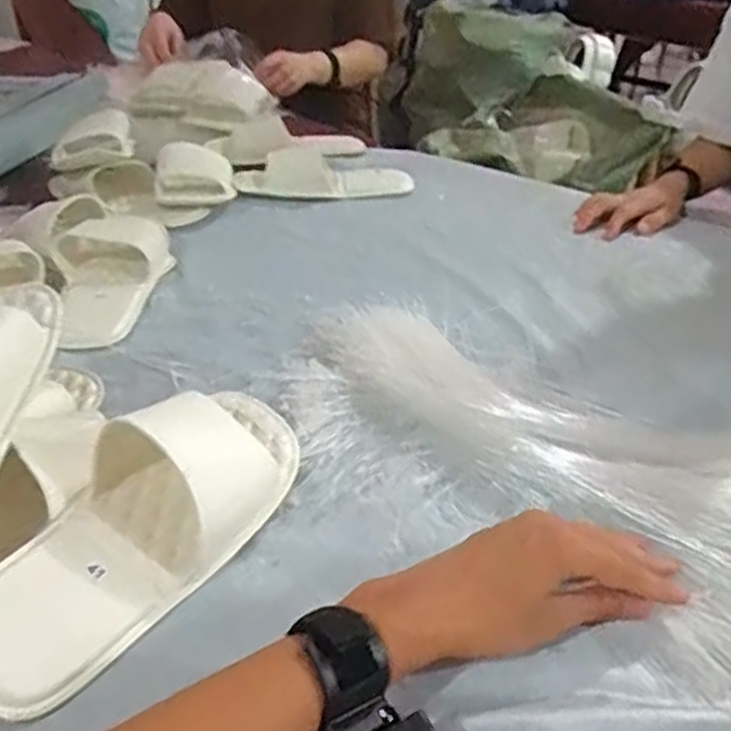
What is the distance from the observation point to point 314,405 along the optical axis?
587 millimetres

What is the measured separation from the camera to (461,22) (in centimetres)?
251.6

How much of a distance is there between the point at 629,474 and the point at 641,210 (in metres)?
0.474

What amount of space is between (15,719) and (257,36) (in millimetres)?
1310

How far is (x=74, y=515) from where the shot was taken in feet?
1.531

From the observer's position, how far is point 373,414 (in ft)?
1.909

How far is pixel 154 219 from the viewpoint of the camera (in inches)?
34.96

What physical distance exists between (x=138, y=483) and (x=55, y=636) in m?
0.108

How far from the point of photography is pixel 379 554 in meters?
0.481

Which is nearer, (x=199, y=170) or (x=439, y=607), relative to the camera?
(x=439, y=607)

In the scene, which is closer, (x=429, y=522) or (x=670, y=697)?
(x=670, y=697)

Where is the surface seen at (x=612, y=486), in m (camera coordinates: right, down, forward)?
(0.167, 0.082, 0.509)

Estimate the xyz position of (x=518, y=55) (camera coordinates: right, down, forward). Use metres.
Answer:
(0.464, -0.941, 2.284)

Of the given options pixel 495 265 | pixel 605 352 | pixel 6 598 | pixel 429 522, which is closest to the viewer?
pixel 6 598

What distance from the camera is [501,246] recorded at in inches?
35.39

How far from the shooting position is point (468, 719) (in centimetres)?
38.6

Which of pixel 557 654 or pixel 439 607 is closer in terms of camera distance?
pixel 439 607

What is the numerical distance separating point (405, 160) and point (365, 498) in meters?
0.656

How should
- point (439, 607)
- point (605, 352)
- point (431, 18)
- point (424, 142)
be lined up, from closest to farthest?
point (439, 607) → point (605, 352) → point (424, 142) → point (431, 18)

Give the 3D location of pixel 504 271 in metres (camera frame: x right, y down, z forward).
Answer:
(0.157, -0.107, 0.854)

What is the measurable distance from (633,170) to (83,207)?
886 mm

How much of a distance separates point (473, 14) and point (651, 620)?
2500 mm

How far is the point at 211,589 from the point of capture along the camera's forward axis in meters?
0.457
